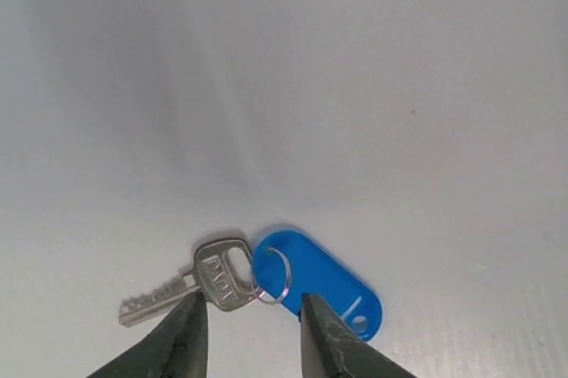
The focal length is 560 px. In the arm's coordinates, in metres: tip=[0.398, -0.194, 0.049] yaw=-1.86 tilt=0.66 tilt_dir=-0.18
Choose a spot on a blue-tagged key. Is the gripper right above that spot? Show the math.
Blue-tagged key: pixel (294, 268)
Spot straight below the gripper: (262, 269)
Error right in the picture ~ 0.010 m
Error up in the picture ~ 0.000 m
Picture right, in the arm's axes = (cos(yaw), sin(yaw)) = (cos(-1.86), sin(-1.86)) = (-0.285, -0.958)
Picture up, in the arm's axes = (-sin(yaw), cos(yaw)) = (0.958, -0.285)
Move = error right * picture right + error up * picture up = 0.010 * (-0.285, -0.958) + 0.000 * (0.958, -0.285) = (-0.003, -0.010) m
New position = tip + move = (0.398, -0.194) + (-0.003, -0.010) = (0.395, -0.204) m
Length of the move = sqrt((-0.003)**2 + (-0.010)**2) = 0.010 m
Lined up (within 0.02 m)? 0.010 < 0.02, so yes
